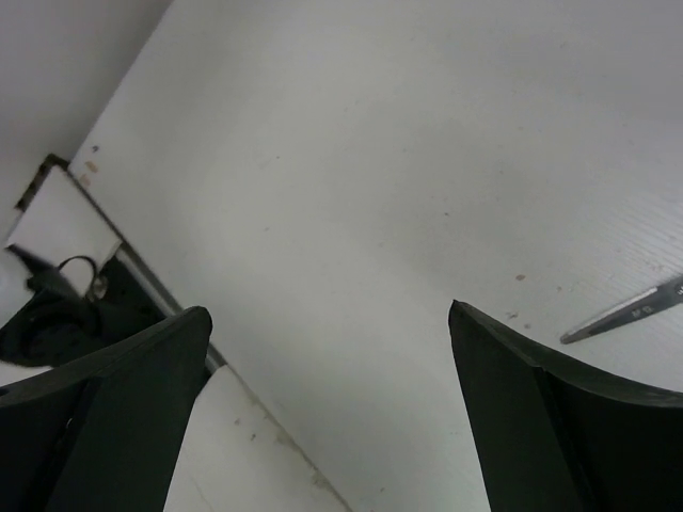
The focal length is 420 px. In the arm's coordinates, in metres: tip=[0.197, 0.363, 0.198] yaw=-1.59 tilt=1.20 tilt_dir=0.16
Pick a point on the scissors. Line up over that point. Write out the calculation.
Scissors: pixel (665, 296)
Where the gripper would land: (443, 347)
Offset right in the image ≈ 0.136 m
Offset up in the image ≈ 0.024 m
Image right, in the arm's axes = (cos(yaw), sin(yaw)) = (cos(-1.59), sin(-1.59)) = (-0.019, -1.000)
Image up, in the arm's axes = (-sin(yaw), cos(yaw)) = (1.000, -0.019)
Move = offset right × image right + offset up × image up = 0.136 × (-0.019, -1.000) + 0.024 × (1.000, -0.019) = (0.021, -0.136) m
Target = tip + move = (0.197, 0.363) + (0.021, -0.136) = (0.218, 0.227) m
Distance to move = √(0.021² + (-0.136)²) = 0.138 m
Lined up before moving (within 0.02 m)? 0.138 ≥ 0.02, so no
